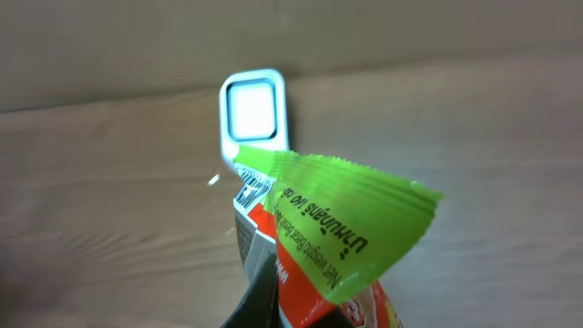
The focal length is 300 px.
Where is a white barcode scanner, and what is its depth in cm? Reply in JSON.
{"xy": [251, 96], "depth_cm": 39.4}
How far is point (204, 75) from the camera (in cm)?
49.4
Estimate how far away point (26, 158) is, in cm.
59.1
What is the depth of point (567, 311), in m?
0.300
